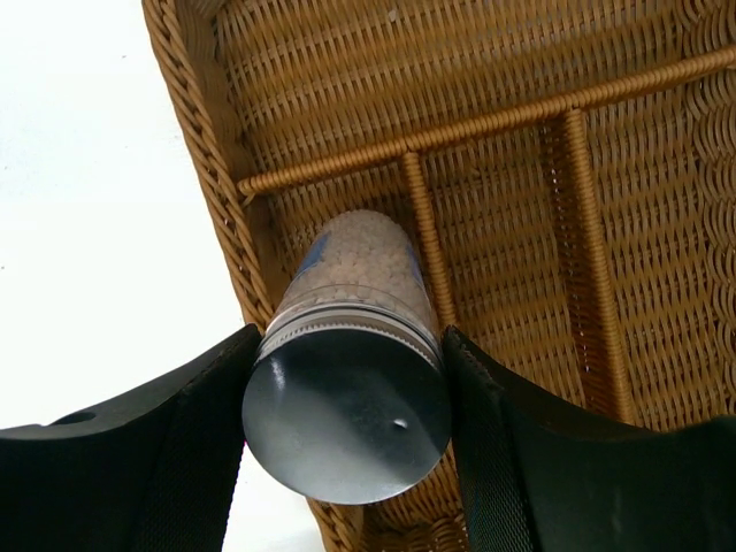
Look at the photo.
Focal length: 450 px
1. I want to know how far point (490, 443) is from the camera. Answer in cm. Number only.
8.7
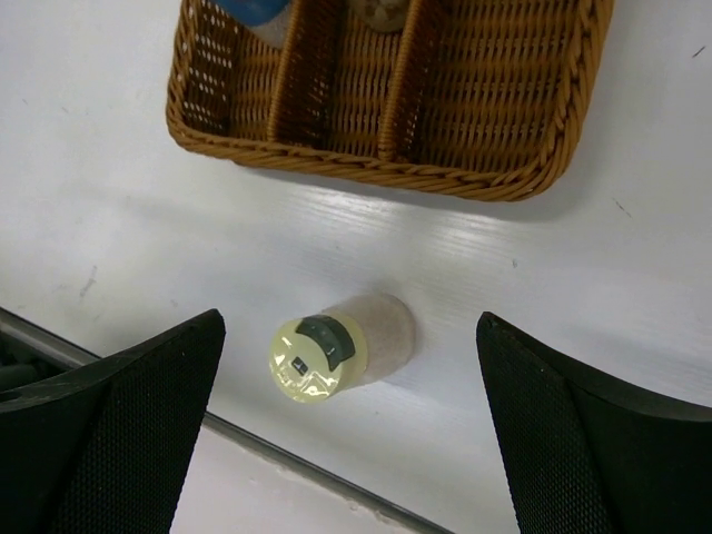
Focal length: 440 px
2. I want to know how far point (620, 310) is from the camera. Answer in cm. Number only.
26.8
